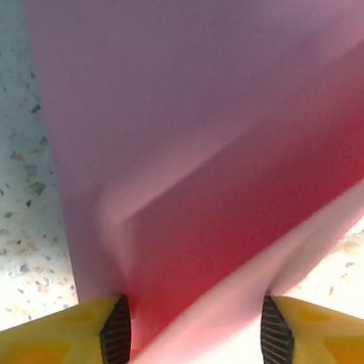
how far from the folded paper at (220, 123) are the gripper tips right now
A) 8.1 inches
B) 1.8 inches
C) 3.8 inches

B

